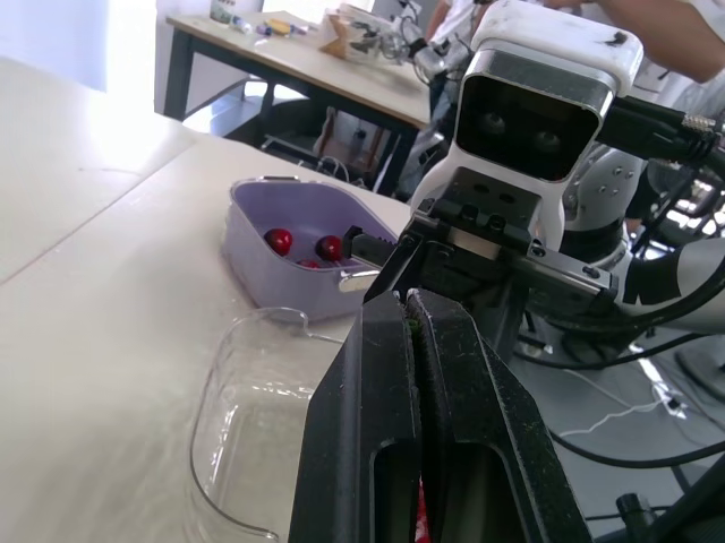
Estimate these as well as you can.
Does the spot at x=91, y=434 or the spot at x=233, y=248 sit farther from the camera?
a. the spot at x=91, y=434 b. the spot at x=233, y=248
Answer: b
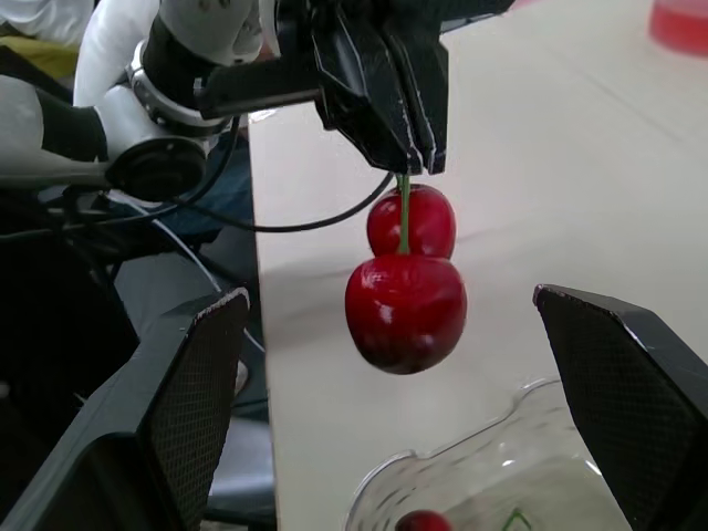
Does the spot at x=424, y=60 or the spot at x=159, y=94 sit farther from the camera?
a. the spot at x=159, y=94 b. the spot at x=424, y=60
Answer: a
